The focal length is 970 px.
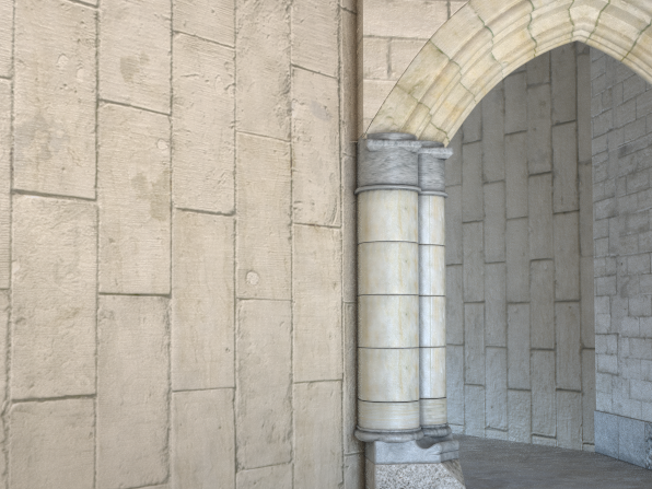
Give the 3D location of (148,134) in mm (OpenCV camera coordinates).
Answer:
(-649, -403, 3560)

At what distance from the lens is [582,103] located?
7.19 m

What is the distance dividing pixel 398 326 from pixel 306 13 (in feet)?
4.67

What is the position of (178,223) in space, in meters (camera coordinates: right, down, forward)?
(-0.55, -0.08, 3.65)

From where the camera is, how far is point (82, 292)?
3306 mm

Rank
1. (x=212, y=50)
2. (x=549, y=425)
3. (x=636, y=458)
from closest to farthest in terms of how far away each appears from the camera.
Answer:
(x=212, y=50) < (x=636, y=458) < (x=549, y=425)

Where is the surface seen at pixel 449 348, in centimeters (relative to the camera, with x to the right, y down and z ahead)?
(105, 89, 822)

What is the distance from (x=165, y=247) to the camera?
3.59 meters

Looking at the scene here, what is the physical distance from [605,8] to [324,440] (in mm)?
2422

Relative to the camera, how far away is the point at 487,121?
7983mm

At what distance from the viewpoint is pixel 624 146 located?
21.5 ft

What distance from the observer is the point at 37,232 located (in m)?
3.19

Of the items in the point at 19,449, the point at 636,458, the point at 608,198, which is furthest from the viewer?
the point at 608,198

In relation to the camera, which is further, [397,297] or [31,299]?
[397,297]

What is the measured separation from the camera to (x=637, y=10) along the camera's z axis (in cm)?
458

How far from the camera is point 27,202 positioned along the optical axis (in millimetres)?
3167

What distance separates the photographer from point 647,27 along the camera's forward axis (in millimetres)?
4624

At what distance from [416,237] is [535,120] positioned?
11.9 feet

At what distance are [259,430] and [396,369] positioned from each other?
67 cm

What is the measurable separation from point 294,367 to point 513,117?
429cm

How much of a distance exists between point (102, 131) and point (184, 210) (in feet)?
1.47

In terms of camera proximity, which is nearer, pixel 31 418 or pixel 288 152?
pixel 31 418

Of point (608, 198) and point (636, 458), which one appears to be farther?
point (608, 198)
